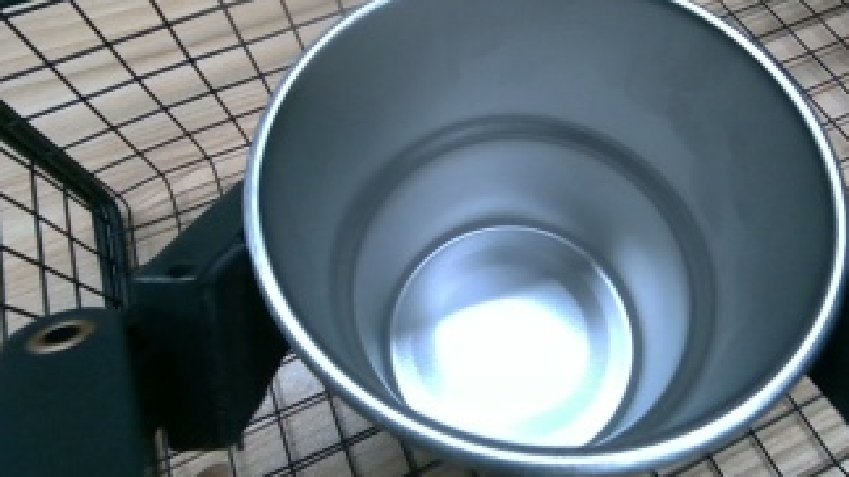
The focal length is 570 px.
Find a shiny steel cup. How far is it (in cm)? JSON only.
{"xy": [548, 213], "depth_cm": 12.7}
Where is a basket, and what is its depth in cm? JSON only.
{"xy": [95, 74], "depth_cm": 19.6}
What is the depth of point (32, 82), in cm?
19.4
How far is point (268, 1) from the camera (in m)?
0.21
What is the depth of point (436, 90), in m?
0.10
